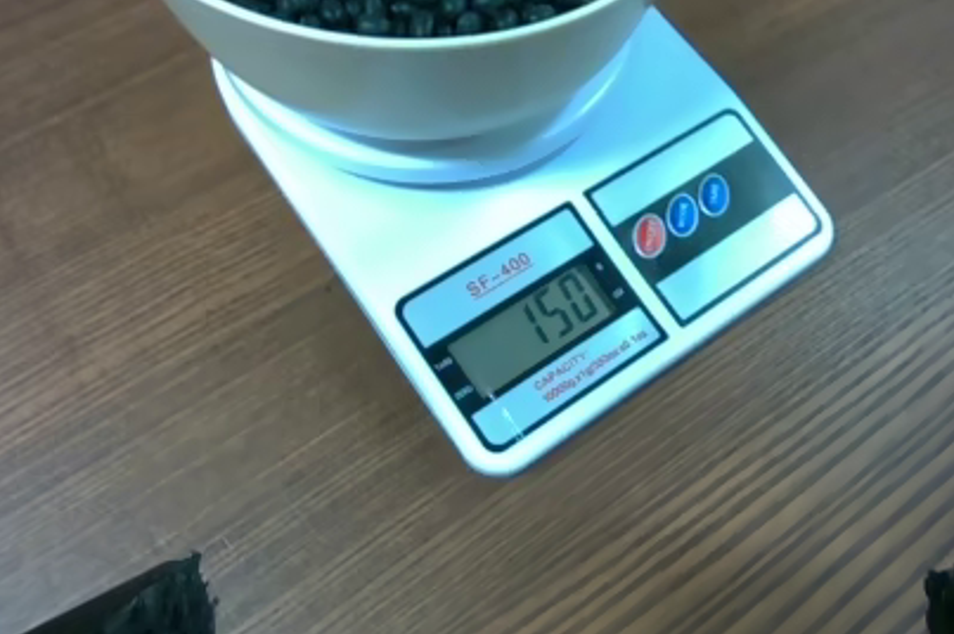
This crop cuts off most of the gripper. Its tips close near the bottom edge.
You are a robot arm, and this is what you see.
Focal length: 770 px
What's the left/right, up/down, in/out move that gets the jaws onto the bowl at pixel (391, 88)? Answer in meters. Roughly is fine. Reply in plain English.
That's 0.05 m to the left, 0.05 m up and 0.12 m forward.
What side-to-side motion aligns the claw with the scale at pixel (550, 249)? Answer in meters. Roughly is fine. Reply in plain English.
About 0.01 m to the left.
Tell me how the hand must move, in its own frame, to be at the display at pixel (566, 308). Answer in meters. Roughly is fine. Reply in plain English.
Using the gripper's own axes, the move from the fingertips to the display at pixel (566, 308) is 0.01 m to the left, 0.03 m down and 0.15 m forward.
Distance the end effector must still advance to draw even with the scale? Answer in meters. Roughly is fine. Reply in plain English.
Around 0.16 m forward.
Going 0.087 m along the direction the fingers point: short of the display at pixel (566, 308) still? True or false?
true
